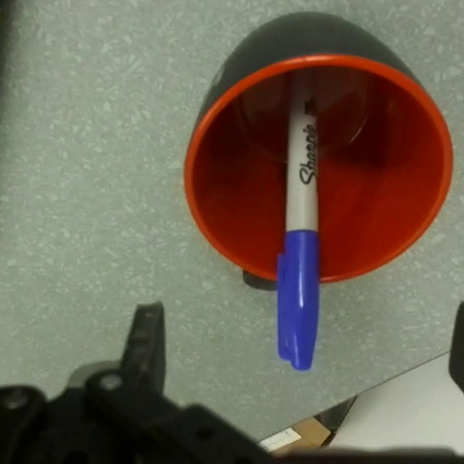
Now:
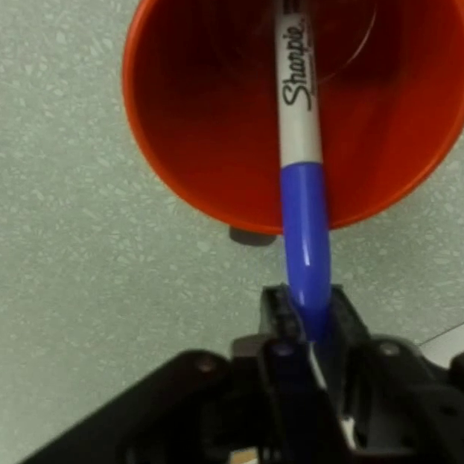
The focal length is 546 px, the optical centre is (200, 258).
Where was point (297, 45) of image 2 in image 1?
[313, 140]
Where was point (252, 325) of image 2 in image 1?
[243, 356]
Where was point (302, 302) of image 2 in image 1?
moved
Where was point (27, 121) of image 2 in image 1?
[67, 170]
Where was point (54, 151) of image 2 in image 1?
[86, 197]
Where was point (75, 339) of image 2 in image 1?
[78, 364]
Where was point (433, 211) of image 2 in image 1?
[405, 266]
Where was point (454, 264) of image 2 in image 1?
[420, 312]
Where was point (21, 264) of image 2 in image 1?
[39, 292]
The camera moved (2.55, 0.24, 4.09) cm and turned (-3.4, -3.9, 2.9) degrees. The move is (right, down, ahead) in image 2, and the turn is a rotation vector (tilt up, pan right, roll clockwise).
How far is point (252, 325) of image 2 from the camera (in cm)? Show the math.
Same point in image 1: (243, 356)
Lens distortion: small
With the camera's turn undone = (243, 356) rotated by (3.4, 3.9, -2.9) degrees = (284, 320)
Disparity in x = 284 − 252 = 32 px
Pixels from centre = 284 − 200 = 84 px
Depth = (focal length × move right − pixels from centre × move ahead) / disparity = (546 × 2.55 − 84 × 4.09) / 32 = (1392.3 − 343.56) / 32 = 1048.74 / 32 = 32.8 cm
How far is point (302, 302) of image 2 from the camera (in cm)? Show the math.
Same point in image 1: it moved, so can't triangulate
Estimated depth ≈ 15.5 cm
